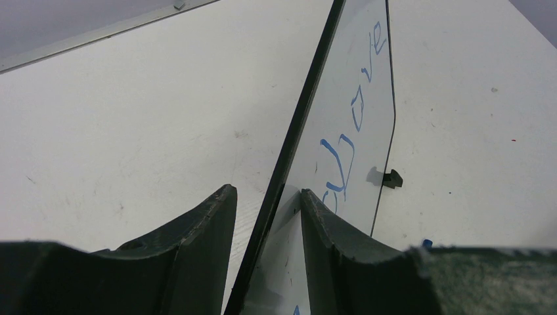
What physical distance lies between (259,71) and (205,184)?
8.29 inches

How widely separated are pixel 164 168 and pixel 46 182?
0.533 ft

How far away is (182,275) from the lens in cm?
6.8

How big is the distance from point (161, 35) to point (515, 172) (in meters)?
0.630

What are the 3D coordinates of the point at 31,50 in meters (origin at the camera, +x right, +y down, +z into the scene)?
(-0.411, -0.185, 0.469)

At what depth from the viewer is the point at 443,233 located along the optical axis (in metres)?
0.409

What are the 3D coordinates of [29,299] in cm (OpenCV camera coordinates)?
(-2.7, 1.5, 3.1)

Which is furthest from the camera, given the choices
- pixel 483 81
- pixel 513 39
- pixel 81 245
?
pixel 513 39

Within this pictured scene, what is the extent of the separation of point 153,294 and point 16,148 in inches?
19.67

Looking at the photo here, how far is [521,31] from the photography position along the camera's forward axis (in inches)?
21.54

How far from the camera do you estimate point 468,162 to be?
0.448 m

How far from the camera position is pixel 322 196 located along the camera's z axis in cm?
18.9

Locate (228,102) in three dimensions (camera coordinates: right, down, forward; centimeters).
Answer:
(-7.7, -9.5, 45.5)

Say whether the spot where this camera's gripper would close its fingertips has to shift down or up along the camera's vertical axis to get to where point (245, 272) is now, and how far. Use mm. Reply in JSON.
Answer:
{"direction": "down", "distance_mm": 29}

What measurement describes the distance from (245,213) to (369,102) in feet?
0.739

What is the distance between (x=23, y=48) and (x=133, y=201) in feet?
1.110

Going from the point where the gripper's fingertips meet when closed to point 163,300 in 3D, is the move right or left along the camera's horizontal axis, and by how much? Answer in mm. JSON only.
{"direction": "left", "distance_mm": 20}

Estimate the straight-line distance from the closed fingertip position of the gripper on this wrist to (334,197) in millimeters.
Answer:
81

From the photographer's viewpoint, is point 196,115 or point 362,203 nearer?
point 362,203

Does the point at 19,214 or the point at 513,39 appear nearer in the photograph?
the point at 19,214

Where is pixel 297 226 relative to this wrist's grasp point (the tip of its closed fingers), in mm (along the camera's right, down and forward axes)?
(16, 19, 5)

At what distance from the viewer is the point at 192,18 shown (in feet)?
1.660

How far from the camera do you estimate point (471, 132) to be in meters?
0.466

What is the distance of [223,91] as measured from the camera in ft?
1.511

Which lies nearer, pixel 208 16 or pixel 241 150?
pixel 241 150

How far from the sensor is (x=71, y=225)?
379mm

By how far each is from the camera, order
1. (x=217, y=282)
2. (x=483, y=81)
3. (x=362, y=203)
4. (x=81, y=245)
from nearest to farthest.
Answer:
(x=217, y=282) < (x=362, y=203) < (x=81, y=245) < (x=483, y=81)
